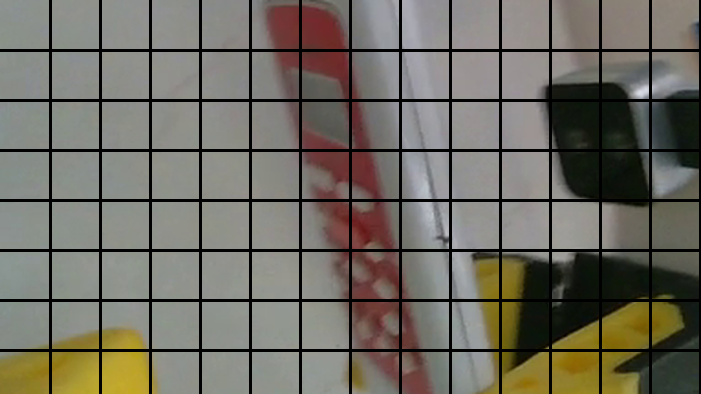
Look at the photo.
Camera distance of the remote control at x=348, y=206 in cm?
16.6
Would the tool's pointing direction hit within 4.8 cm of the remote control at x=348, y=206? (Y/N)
Y
